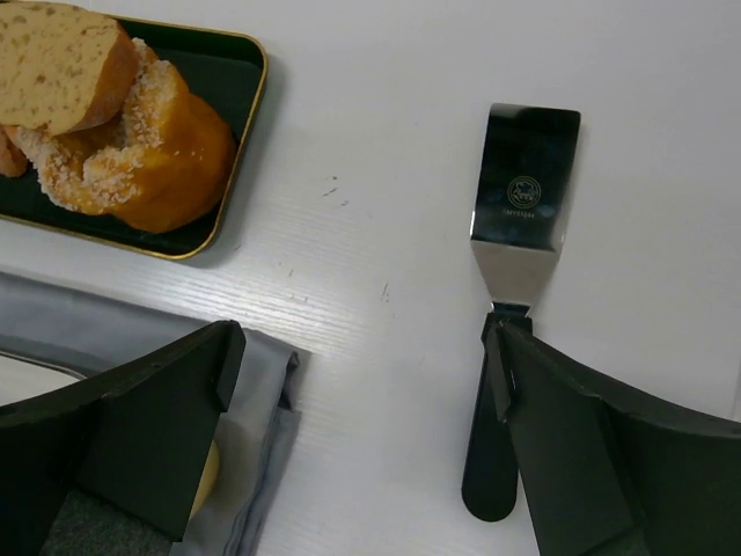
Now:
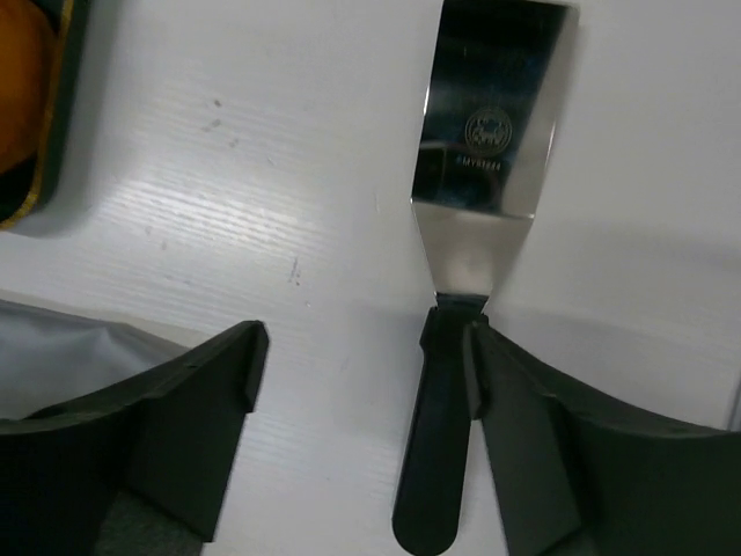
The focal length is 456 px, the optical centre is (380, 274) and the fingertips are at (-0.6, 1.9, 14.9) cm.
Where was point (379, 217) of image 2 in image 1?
[447, 253]
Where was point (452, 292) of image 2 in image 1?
[503, 301]
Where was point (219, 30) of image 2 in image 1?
[338, 133]
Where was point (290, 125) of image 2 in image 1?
[384, 191]
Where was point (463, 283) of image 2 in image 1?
[511, 295]
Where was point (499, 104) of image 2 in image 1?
[530, 174]
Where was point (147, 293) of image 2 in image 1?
[274, 308]
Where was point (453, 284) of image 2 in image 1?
[504, 296]
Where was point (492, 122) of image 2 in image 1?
[526, 185]
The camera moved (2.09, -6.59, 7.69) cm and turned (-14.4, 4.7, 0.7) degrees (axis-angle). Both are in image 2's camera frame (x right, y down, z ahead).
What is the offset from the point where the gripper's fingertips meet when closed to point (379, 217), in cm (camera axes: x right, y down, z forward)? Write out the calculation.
Match in image 1: (447, 253)
Lens distortion: small
Corrected for the turn = (447, 253) rotated by (14.4, -4.7, -0.7) degrees = (410, 134)
Shift in y = 134 - 217 = -83 px
Pixels from centre = 134 - 274 = -140 px
Depth = (focal length * move down - pixels from centre * move ahead) / shift = (456 * (-6.59) - (-140) * 7.69) / (-83) = (-3005.04 - (-1076.6)) / (-83) = -1928.44 / (-83) = 23.2 cm
Right of the camera = (x - centre x) * depth / focal length = (379 - 380) * 23.2 / 456 = -0.1 cm
Down from the camera = (y - centre y) * depth / focal length = (217 - 274) * 23.2 / 456 = -2.9 cm
Offset = (right, down, depth) - fingertips = (-0.1, -2.9, 23.2) - (-0.6, 1.9, 14.9) = (0.5, -4.8, 8.3) cm
Between the fingers? no
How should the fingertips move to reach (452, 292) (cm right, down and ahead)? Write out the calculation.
Match in image 1: (503, 301)
Lens distortion: small
Corrected for the turn = (503, 301) rotated by (14.4, -4.7, -0.7) degrees = (465, 184)
Shift in y = 184 - 292 = -108 px
Pixels from centre = 184 - 274 = -90 px
Depth = (focal length * move down - pixels from centre * move ahead) / shift = (456 * (-6.59) - (-90) * 7.69) / (-108) = (-3005.04 - (-692.1)) / (-108) = -2312.94 / (-108) = 21.4 cm
Right of the camera = (x - centre x) * depth / focal length = (452 - 380) * 21.4 / 456 = 3.4 cm
Down from the camera = (y - centre y) * depth / focal length = (292 - 274) * 21.4 / 456 = 0.8 cm
Offset = (right, down, depth) - fingertips = (3.4, 0.8, 21.4) - (-0.6, 1.9, 14.9) = (4.0, -1.1, 6.5) cm
Between the fingers? no
